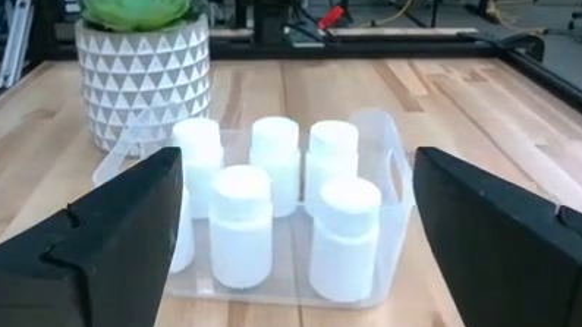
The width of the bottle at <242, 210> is 36 mm.
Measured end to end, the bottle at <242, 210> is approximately 72 mm.
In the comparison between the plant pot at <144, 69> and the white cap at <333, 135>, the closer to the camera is the white cap.
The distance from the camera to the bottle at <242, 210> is 261 mm.
